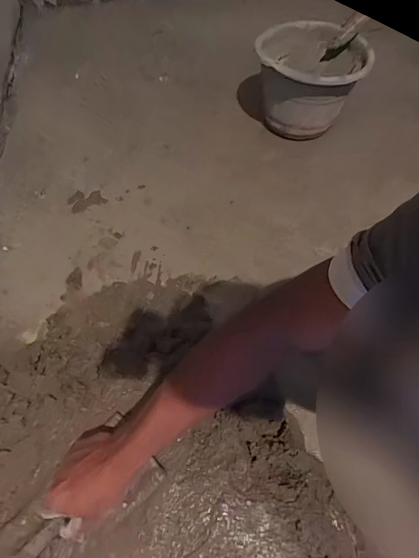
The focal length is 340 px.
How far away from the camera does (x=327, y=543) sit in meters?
0.465

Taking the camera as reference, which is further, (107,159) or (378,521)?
(107,159)

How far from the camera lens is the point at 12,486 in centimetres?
49.2

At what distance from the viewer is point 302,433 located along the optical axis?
560 mm

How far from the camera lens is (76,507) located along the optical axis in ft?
1.269

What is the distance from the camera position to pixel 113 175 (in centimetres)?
102.7

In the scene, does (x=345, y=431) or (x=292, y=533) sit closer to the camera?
(x=292, y=533)

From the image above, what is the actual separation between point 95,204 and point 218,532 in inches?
27.31

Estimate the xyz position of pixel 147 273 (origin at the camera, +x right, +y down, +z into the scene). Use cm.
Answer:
(-13.4, -1.2, 73.3)

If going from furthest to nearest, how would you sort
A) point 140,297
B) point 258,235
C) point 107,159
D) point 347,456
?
point 107,159
point 258,235
point 140,297
point 347,456

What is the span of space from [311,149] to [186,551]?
2.798 ft

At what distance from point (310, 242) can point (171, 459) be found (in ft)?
1.696

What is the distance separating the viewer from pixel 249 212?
32.78 inches

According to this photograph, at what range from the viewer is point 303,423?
56.7cm

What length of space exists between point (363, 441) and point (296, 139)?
73.4 centimetres

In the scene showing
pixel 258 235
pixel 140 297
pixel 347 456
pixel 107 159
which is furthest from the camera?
pixel 107 159

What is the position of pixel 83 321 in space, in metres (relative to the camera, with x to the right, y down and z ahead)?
(-0.248, 0.083, 0.666)

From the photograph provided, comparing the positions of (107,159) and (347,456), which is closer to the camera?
(347,456)

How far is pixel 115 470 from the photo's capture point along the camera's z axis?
0.384m

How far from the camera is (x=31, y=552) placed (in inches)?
17.29

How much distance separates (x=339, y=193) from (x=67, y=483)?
838 mm

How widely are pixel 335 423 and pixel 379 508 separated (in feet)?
0.411

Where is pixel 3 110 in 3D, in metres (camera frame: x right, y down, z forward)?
(-0.570, -0.465, 0.936)
